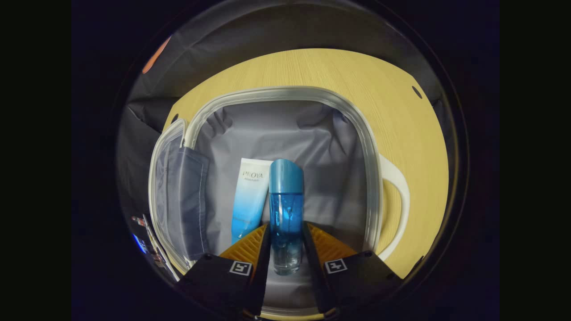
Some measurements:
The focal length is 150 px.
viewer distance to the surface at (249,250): 0.095 metres
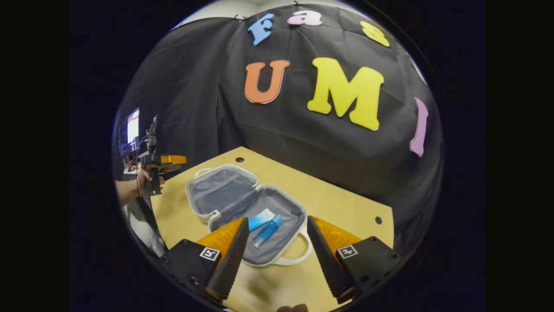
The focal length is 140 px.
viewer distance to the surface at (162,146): 0.783 metres
